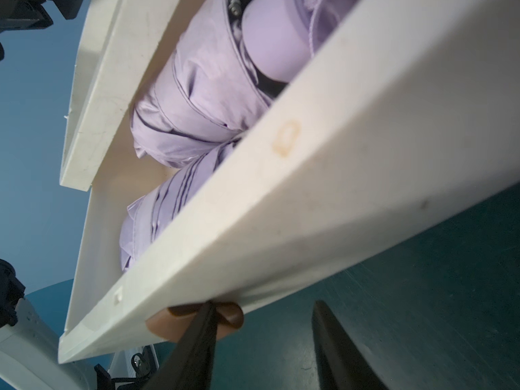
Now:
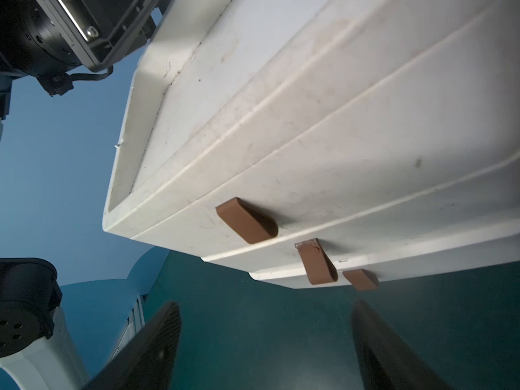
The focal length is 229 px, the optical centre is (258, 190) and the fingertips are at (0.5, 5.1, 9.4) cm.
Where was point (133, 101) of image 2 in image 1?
[78, 77]
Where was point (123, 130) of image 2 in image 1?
[71, 101]
